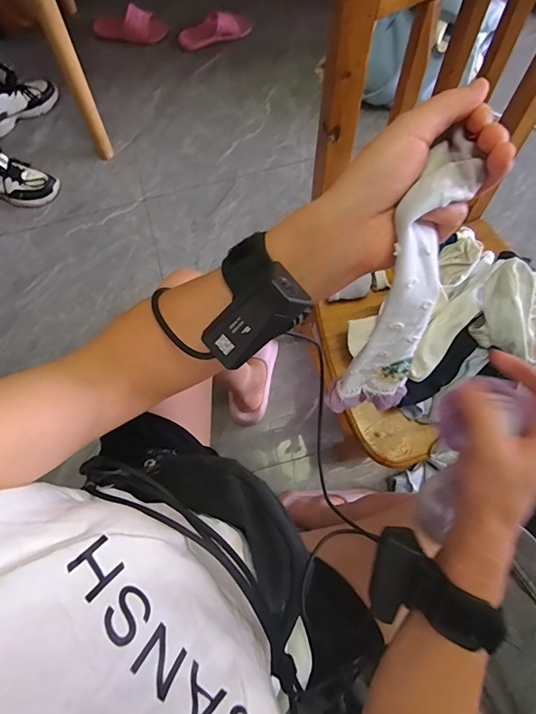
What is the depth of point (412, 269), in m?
0.253
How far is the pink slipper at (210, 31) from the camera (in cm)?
128.0
